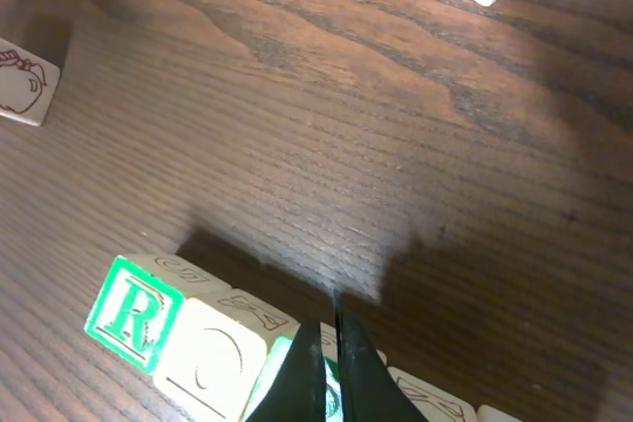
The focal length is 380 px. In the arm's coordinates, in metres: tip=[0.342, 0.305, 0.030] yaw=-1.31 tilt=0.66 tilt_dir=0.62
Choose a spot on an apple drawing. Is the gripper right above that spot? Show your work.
Apple drawing: pixel (18, 76)
Going straight down, the gripper lands at: (350, 330)
Error right in the picture ~ -0.140 m
Error up in the picture ~ 0.104 m
Picture right, in the arm's axes = (cos(yaw), sin(yaw)) = (cos(-1.31), sin(-1.31)) = (0.258, -0.966)
Picture up, in the arm's axes = (-sin(yaw), cos(yaw)) = (0.966, 0.258)
Move = error right * picture right + error up * picture up = -0.140 * (0.258, -0.966) + 0.104 * (0.966, 0.258) = (0.064, 0.162) m
Goal = tip + move = (0.342, 0.305) + (0.064, 0.162) = (0.406, 0.467) m
Distance to move = sqrt(0.064**2 + 0.162**2) = 0.174 m
Lined up (within 0.02 m)? 0.174 >= 0.02, so no
